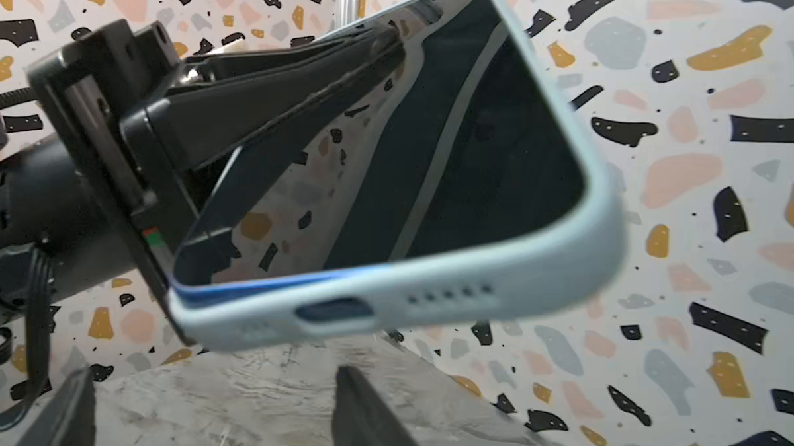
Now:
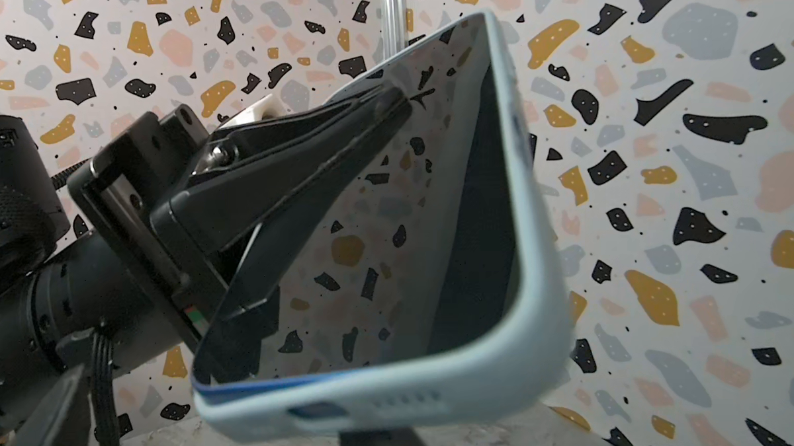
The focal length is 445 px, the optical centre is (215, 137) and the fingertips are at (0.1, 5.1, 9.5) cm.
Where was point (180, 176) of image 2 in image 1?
[154, 89]
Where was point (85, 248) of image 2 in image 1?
[30, 158]
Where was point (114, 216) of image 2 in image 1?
[77, 118]
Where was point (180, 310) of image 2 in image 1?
[139, 231]
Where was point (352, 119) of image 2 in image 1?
[347, 54]
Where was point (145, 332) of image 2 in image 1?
[93, 253]
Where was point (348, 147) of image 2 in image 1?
[339, 81]
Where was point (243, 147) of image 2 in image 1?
[220, 74]
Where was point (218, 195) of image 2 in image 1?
[199, 109]
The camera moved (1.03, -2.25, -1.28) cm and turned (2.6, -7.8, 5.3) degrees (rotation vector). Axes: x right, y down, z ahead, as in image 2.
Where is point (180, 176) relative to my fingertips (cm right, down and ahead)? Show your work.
Match in image 1: (154, 89)
Lens distortion: small
With the camera's turn undone = (154, 89) rotated by (-2.6, 7.8, -5.3) degrees = (212, 113)
Parallax in y = 113 - 176 = -63 px
Pixels from centre = 113 - 137 = -24 px
Depth = (focal length * move down - pixels from centre * move ahead) / parallax = (445 * (-2.25) - (-24) * (-1.28)) / (-63) = (-1001.25 - 30.72) / (-63) = -1031.97 / (-63) = 16.4 cm
Right of the camera = (x - centre x) * depth / focal length = (180 - 215) * 16.4 / 445 = -1.3 cm
Down from the camera = (y - centre y) * depth / focal length = (176 - 137) * 16.4 / 445 = 1.4 cm
From the fingertips = (right, down, depth) - fingertips = (-1.3, 1.4, 16.4) - (0.1, 5.1, 9.5) = (-1.4, -3.7, 6.9) cm
Would closing now pinch that exact spot? no
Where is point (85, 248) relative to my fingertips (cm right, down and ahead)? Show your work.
Match in image 1: (30, 158)
Lens distortion: small, but non-square pixels can throw off triangulation
Depth ≈ 17.5 cm
Right of the camera ≈ -5.1 cm
Down from the camera ≈ 4.1 cm
From the fingertips = (right, down, depth) - fingertips = (-5.1, 4.1, 17.5) - (0.1, 5.1, 9.5) = (-5.2, -1.0, 8.0) cm
Would closing now pinch that exact spot? no
